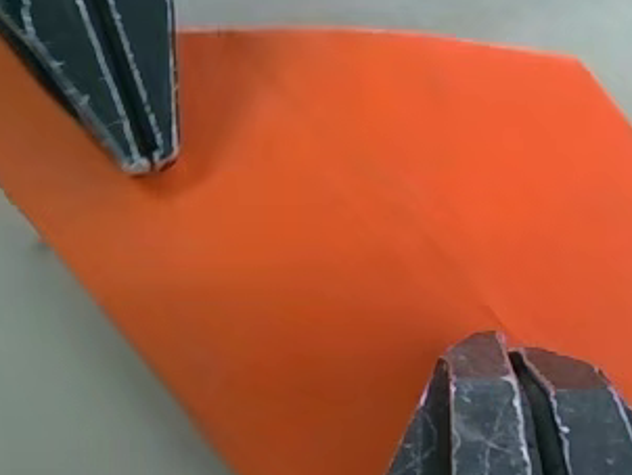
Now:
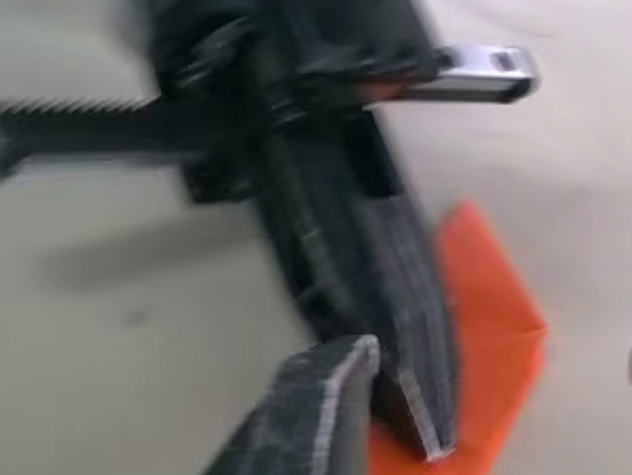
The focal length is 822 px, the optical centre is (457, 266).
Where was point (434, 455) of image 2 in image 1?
moved
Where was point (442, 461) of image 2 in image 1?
moved
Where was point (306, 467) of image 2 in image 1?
on the gripper
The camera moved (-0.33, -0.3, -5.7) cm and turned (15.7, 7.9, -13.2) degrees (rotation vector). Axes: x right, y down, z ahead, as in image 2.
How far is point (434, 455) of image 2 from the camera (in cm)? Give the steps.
In image 1: it moved, so can't triangulate
Depth ≈ 16.6 cm
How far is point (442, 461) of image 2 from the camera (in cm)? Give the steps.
In image 1: it moved, so can't triangulate
Depth ≈ 16.8 cm
